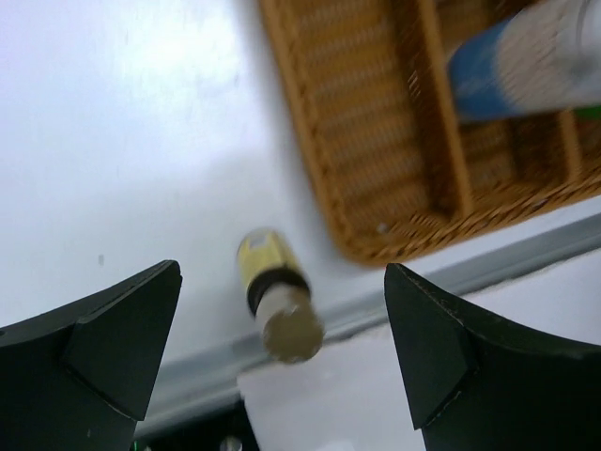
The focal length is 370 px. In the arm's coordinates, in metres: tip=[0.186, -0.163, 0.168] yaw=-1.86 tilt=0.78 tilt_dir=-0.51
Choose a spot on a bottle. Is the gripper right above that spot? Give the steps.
Bottle: at (274, 299)
Going straight down, the gripper lands at: (249, 226)
Gap right in the picture ≈ 0.000 m
Gap up in the picture ≈ -0.019 m
Picture right, in the arm's axes = (cos(yaw), sin(yaw)) = (cos(-1.86), sin(-1.86)) = (-0.285, -0.958)
Picture up, in the arm's axes = (-sin(yaw), cos(yaw)) = (0.958, -0.285)
Move = gap right × picture right + gap up × picture up = 0.000 × (-0.285, -0.958) + (-0.019) × (0.958, -0.285) = (-0.018, 0.005) m
New position = tip + move = (0.186, -0.163) + (-0.018, 0.005) = (0.168, -0.158) m
Distance to move = √((-0.018)² + 0.005²) = 0.019 m
Lined up (within 0.02 m)? 0.019 < 0.02, so yes
